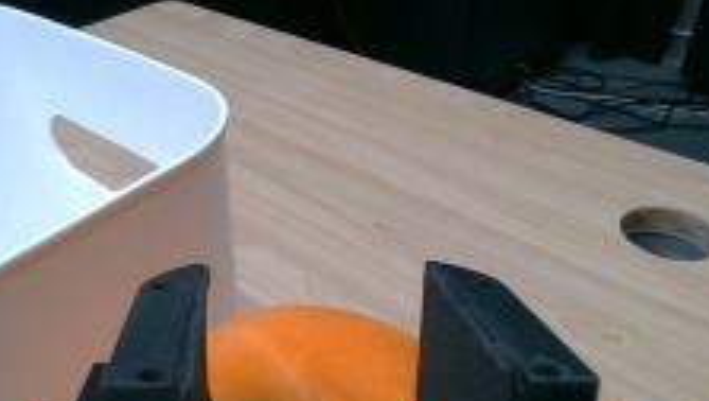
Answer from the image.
When the point at (93,4) and the point at (666,65) are compared by camera distance, the farther is the point at (666,65).
As for the point at (561,14) and the point at (119,154), the farther away is the point at (561,14).
Relative to the camera, the point at (151,338) sits at a depth of 0.08 m.
The point at (580,58) has a depth from the camera of 2.19 m.
The point at (465,300) sits 0.09 m from the camera.
The point at (561,14) lies at a distance from the point at (580,58) of about 0.19 m.
